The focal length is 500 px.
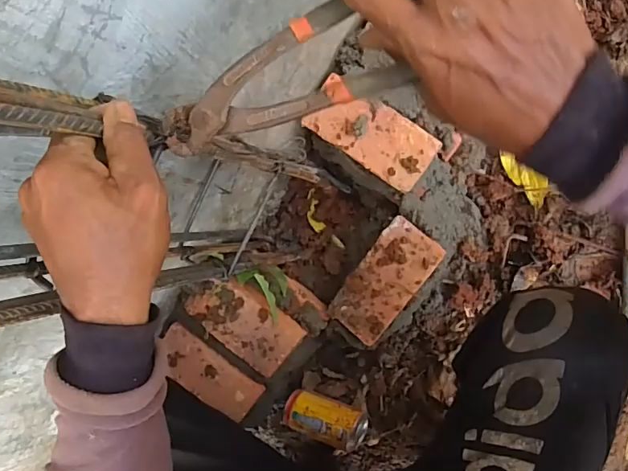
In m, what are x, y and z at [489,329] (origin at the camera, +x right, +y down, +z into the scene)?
(0.134, 0.068, 0.353)

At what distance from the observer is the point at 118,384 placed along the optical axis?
0.220 meters

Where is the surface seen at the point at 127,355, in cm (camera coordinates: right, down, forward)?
(-9.0, 5.7, 22.3)

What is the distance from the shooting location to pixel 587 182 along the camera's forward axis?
207mm

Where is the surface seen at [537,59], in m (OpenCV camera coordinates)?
(0.096, -0.077, 0.188)

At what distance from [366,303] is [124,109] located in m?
0.447

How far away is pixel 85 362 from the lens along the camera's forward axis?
0.216 m

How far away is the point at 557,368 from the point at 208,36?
14.04 inches

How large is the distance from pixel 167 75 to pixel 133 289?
8.15 inches

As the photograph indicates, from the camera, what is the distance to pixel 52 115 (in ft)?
0.680

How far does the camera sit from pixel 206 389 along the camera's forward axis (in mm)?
656

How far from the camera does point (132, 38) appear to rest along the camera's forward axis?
0.304m

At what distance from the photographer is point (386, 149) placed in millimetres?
587

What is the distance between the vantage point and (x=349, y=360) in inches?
29.36

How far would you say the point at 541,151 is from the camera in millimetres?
211

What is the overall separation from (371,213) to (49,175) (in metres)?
0.550
